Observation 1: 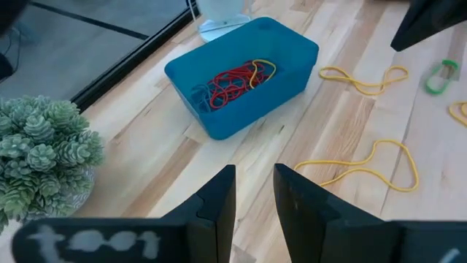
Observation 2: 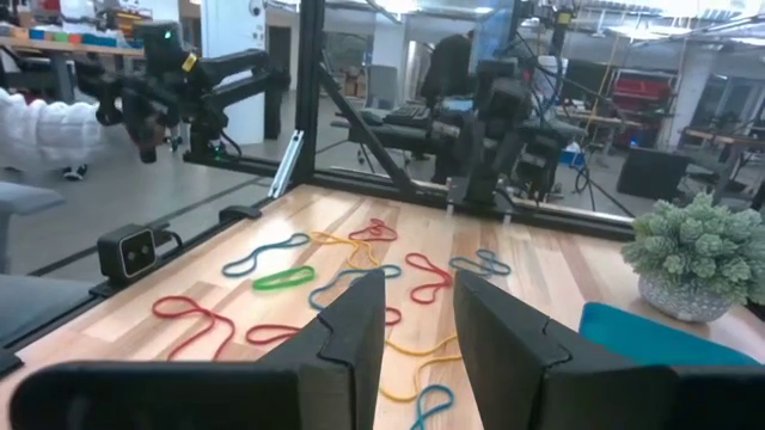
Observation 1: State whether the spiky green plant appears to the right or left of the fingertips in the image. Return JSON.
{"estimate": "left"}
